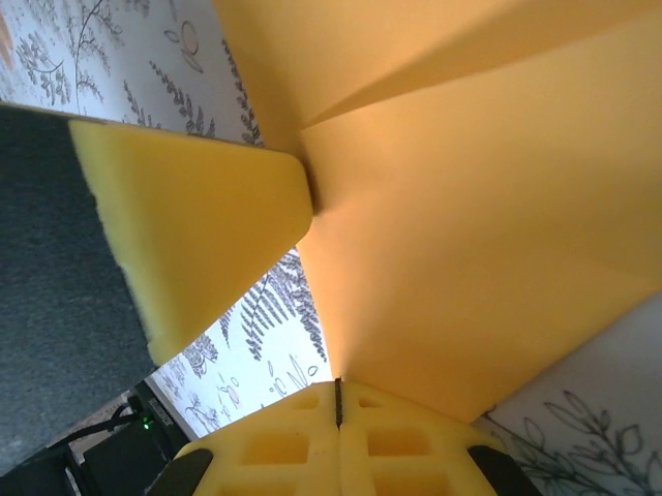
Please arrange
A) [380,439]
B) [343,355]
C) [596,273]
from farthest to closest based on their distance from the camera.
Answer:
[343,355] > [380,439] > [596,273]

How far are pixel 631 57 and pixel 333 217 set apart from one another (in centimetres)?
5.2

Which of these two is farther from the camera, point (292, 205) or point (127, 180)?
point (292, 205)

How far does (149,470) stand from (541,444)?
1.186ft

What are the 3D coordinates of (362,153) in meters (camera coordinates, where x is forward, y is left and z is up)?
(0.068, -0.005, 0.016)

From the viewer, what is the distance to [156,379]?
333 millimetres

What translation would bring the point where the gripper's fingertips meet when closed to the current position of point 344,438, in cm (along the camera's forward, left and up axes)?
(-2.8, -0.1, 0.5)

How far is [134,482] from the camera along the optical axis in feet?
1.065

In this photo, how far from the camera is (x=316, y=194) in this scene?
8.1 centimetres

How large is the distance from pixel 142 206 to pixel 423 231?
0.042m

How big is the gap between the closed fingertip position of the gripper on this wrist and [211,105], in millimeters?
78

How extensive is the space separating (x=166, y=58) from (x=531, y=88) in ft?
0.323

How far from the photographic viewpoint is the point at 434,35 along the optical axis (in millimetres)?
52

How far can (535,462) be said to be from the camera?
0.066 m

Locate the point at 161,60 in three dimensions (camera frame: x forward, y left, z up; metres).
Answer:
(0.111, 0.048, 0.052)

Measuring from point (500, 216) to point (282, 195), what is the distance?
0.124ft

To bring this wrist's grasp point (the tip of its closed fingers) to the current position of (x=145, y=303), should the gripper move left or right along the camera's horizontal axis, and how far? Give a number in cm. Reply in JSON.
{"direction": "left", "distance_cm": 2.8}

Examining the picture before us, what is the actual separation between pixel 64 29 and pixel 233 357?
15.1 centimetres

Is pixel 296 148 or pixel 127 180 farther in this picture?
pixel 296 148

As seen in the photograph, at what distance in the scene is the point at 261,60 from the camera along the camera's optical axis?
7.9 cm

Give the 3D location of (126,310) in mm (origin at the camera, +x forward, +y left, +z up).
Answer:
(56, 29, -9)

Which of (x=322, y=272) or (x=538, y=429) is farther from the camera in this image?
(x=322, y=272)

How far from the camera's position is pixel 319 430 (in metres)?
0.068

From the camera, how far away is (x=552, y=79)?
0.044 metres

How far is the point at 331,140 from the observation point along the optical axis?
2.86 inches

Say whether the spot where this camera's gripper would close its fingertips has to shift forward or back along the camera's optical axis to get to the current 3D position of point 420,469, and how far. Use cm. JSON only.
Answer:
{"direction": "back", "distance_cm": 3.6}

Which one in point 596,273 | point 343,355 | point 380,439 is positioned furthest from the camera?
point 343,355
